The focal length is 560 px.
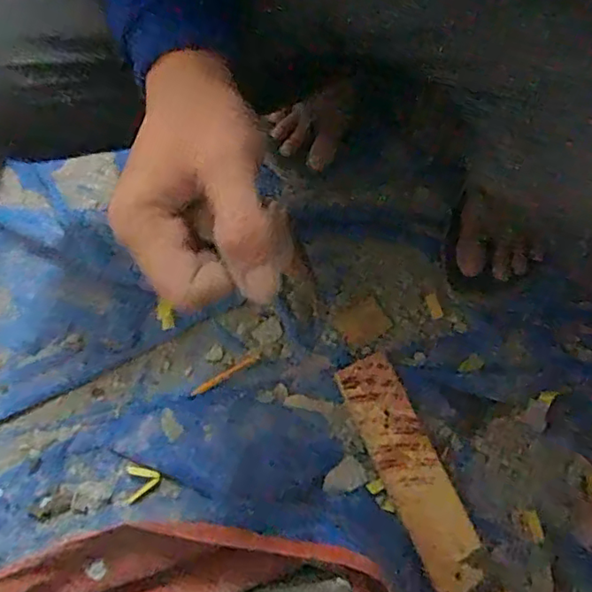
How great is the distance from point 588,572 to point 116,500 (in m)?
0.43

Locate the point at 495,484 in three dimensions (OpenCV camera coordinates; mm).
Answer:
(190, 178, 528)

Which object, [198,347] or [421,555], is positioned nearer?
[421,555]

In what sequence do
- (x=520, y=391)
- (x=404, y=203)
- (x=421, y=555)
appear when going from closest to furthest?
(x=421, y=555), (x=520, y=391), (x=404, y=203)

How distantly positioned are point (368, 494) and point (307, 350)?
147mm

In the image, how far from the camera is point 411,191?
1.976ft

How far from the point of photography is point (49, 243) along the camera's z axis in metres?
0.63

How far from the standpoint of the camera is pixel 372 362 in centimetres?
54.8

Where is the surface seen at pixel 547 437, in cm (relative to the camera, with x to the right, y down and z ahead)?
(24.4, 13.6, 53.1)

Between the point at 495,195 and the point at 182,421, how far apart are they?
1.304 ft

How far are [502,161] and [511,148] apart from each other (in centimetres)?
1.7

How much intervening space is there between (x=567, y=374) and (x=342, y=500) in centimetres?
25.2

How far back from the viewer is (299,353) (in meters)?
0.57

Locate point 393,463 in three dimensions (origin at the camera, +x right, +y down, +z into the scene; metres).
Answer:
(0.091, 0.152, 0.515)

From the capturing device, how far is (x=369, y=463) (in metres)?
0.54

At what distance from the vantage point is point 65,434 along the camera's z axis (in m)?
0.56

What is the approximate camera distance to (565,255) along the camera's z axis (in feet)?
1.83

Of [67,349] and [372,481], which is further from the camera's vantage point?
[67,349]

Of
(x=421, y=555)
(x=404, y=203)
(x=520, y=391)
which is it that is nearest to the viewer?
(x=421, y=555)

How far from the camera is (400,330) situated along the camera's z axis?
57.8cm

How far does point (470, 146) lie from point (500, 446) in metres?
0.31

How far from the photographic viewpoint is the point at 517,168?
22.67 inches
